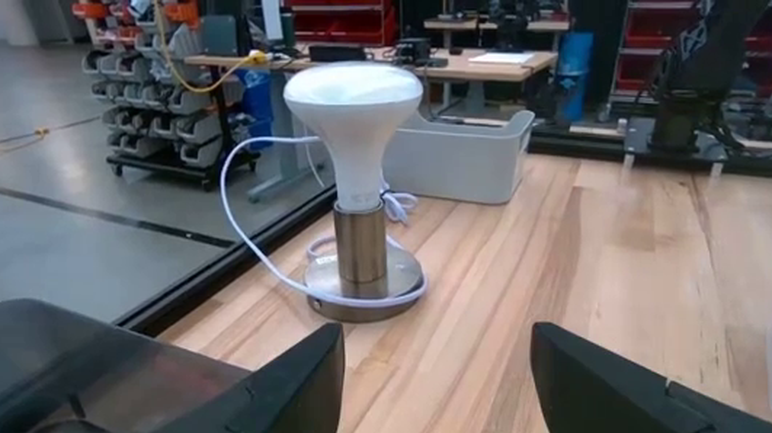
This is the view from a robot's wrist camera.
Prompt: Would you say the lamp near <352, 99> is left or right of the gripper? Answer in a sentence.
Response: With respect to the fingers, the lamp near <352, 99> is located on the left.

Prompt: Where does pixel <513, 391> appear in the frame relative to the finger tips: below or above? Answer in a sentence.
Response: In the frame, pixel <513, 391> is below the finger tips.

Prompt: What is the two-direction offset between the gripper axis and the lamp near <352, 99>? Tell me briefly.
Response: Move 4.0 centimetres to the left and 5.3 centimetres up.

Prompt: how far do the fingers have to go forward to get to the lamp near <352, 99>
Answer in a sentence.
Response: The lamp near <352, 99> lies ahead of the gripper tips, along the gripper axis, by 21.3 centimetres.

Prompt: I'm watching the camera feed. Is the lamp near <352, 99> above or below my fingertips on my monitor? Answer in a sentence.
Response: In the image, the lamp near <352, 99> is above the fingertips.

